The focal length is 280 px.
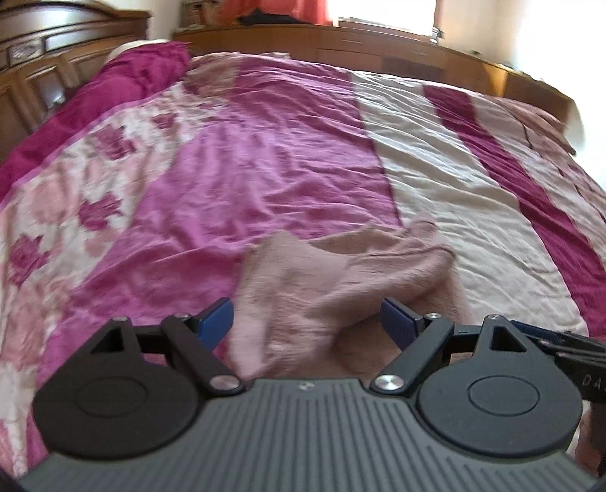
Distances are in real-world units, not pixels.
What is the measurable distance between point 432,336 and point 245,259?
25.8 centimetres

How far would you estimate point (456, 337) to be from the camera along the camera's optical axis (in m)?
0.086

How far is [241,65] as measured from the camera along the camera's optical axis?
0.941 meters

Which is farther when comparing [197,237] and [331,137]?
[331,137]

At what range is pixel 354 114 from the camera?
28.70 inches

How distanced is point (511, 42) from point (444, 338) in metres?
3.475

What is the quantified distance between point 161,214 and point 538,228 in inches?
26.70

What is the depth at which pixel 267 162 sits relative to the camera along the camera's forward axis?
20.07 inches

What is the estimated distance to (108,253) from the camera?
1.050 ft

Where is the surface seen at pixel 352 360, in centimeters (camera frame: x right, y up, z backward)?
(3.8, -10.8, -21.8)

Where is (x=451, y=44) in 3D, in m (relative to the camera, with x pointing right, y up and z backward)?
(1.480, 1.929, -2.119)

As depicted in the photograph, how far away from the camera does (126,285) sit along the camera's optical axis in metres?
0.288

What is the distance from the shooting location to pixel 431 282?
0.755 feet

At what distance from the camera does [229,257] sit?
32.1 centimetres

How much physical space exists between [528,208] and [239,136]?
0.655 metres

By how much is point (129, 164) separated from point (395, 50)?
226.8 centimetres

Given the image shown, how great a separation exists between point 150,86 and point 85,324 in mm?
846

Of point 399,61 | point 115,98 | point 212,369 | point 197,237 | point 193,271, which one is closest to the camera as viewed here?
point 212,369

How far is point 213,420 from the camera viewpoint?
0.046 meters

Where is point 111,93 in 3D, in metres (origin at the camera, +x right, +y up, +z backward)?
(-0.524, 0.376, -0.552)

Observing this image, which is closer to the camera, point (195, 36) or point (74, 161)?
point (74, 161)

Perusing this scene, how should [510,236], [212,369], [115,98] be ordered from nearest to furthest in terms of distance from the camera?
[212,369] < [510,236] < [115,98]

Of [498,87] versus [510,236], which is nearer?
[510,236]
